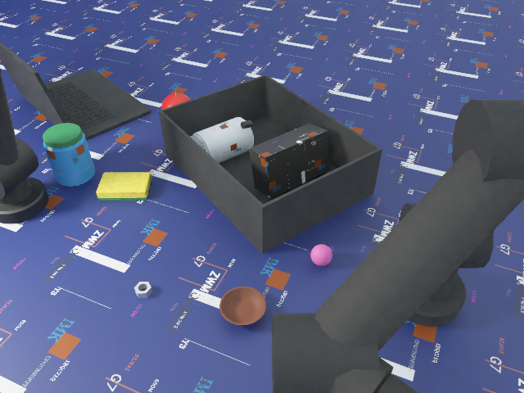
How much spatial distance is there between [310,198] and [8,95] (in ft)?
3.237

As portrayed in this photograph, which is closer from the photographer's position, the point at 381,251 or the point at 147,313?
the point at 381,251

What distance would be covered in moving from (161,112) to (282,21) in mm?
897

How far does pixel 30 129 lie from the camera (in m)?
1.247

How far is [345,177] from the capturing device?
0.949 metres

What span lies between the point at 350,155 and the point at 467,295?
1.232 ft

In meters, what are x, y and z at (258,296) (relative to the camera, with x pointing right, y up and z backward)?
(-0.006, -0.173, -0.828)

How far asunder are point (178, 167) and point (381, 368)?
2.429ft

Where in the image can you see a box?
(290, 160)

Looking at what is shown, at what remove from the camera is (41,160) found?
1148 mm

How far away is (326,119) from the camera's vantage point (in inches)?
42.42

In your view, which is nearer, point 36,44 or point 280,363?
point 280,363

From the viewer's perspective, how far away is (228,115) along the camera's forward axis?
1212 millimetres

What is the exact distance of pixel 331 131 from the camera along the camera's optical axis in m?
1.079

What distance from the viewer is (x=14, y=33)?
1.709 metres

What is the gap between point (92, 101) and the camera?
4.353 feet

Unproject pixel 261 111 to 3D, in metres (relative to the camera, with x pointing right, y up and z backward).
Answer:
(-0.001, 0.224, -1.272)
